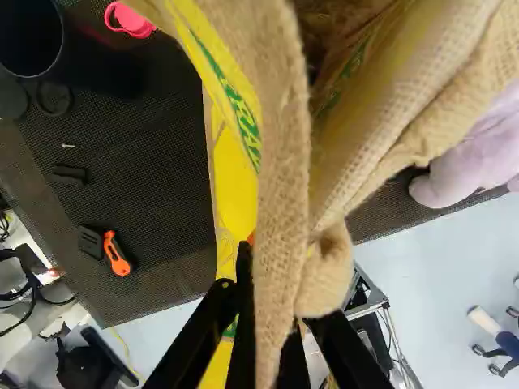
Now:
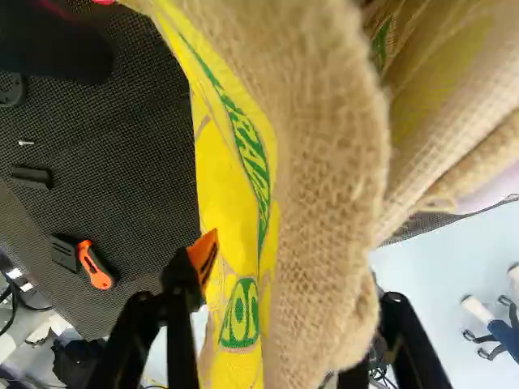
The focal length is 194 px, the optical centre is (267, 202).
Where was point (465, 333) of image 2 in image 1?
[474, 347]
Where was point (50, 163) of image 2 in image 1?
[87, 163]
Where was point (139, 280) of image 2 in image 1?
[153, 267]
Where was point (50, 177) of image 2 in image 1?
[86, 175]
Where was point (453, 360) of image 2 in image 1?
[463, 376]
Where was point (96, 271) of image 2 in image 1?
[117, 259]
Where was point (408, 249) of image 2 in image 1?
[410, 257]
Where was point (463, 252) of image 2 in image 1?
[466, 261]
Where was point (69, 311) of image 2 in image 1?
[89, 298]
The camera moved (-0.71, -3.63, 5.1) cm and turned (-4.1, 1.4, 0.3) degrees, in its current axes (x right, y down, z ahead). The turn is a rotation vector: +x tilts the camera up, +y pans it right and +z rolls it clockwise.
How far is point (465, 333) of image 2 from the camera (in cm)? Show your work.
Match in image 1: (474, 347)
Lens distortion: too large to triangulate
Depth by eye ~ 141.5 cm
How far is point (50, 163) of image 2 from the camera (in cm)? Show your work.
Match in image 1: (87, 163)
Lens distortion: too large to triangulate
Depth by eye ~ 29.7 cm
